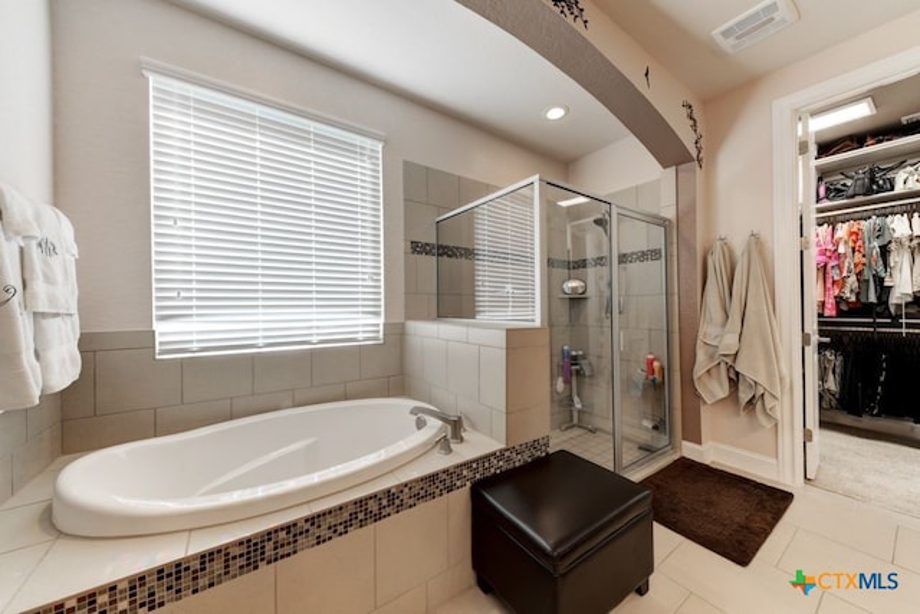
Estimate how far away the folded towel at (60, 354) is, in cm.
102.9
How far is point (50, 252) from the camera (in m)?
1.019
